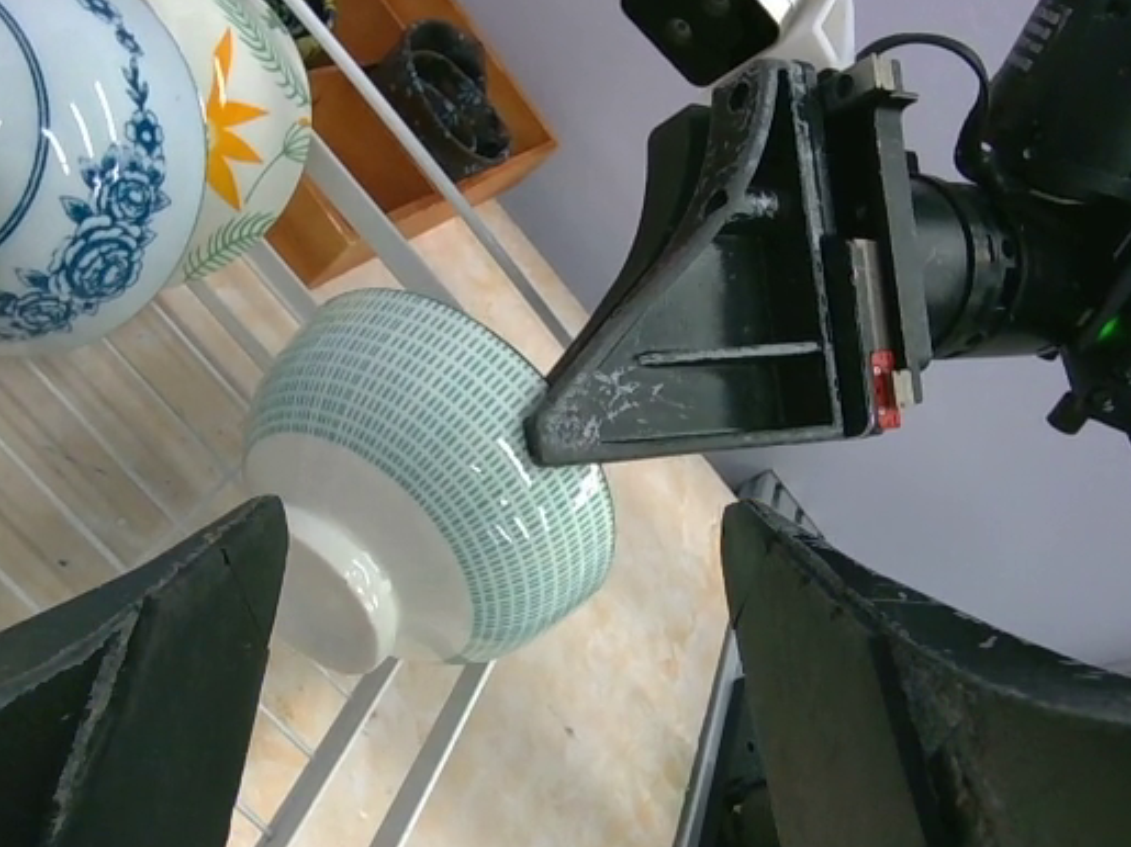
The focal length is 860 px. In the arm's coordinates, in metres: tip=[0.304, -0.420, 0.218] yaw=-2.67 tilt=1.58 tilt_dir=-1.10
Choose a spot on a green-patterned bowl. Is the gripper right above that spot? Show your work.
Green-patterned bowl: pixel (440, 547)
Spot straight below the gripper: (99, 789)
Gap right in the picture ≈ 0.017 m
Gap up in the picture ≈ 0.023 m
Picture right, in the arm's axes = (cos(yaw), sin(yaw)) = (cos(-2.67), sin(-2.67)) = (-0.891, -0.454)
Picture up, in the arm's axes = (-sin(yaw), cos(yaw)) = (0.454, -0.891)
Move = gap right · picture right + gap up · picture up = 0.017 · (-0.891, -0.454) + 0.023 · (0.454, -0.891) = (-0.005, -0.028) m
Goal = tip + move = (0.304, -0.420) + (-0.005, -0.028) = (0.299, -0.448) m
Length of the move = √((-0.005)² + (-0.028)²) = 0.028 m
Lined up (within 0.02 m)? 0.028 ≥ 0.02, so no
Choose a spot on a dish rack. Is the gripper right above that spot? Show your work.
Dish rack: pixel (71, 466)
Spot straight below the gripper: (99, 789)
Gap right in the picture ≈ -0.044 m
Gap up in the picture ≈ 0.102 m
Picture right, in the arm's axes = (cos(yaw), sin(yaw)) = (cos(-2.67), sin(-2.67)) = (-0.891, -0.454)
Picture up, in the arm's axes = (-sin(yaw), cos(yaw)) = (0.454, -0.891)
Move = gap right · picture right + gap up · picture up = -0.044 · (-0.891, -0.454) + 0.102 · (0.454, -0.891) = (0.086, -0.071) m
Goal = tip + move = (0.304, -0.420) + (0.086, -0.071) = (0.390, -0.491) m
Length of the move = √(0.086² + (-0.071)²) = 0.112 m
Lined up (within 0.02 m)? 0.112 ≥ 0.02, so no
